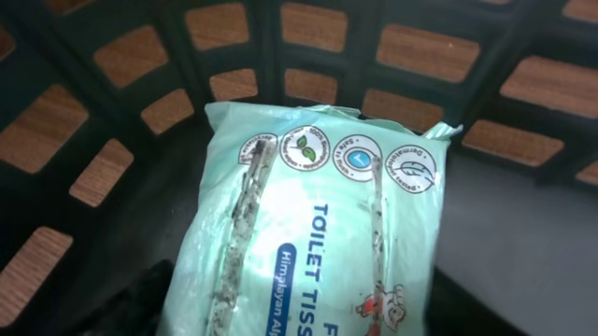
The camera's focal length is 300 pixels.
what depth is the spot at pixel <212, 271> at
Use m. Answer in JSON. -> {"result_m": 0.071}
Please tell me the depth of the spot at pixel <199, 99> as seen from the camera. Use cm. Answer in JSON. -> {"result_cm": 10.8}
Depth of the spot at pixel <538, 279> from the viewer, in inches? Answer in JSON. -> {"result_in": 3.6}
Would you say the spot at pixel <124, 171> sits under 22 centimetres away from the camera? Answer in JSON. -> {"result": true}
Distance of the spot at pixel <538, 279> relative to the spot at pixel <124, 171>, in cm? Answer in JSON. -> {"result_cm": 13.6}
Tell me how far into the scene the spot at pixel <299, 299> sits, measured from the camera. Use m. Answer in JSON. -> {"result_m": 0.069}
